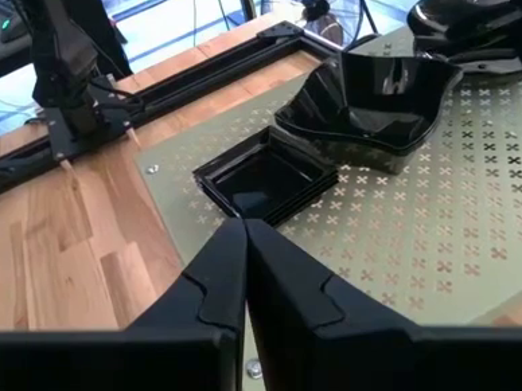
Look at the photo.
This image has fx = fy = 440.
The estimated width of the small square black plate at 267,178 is 6.5 cm.
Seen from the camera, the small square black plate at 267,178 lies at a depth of 26.3 cm.
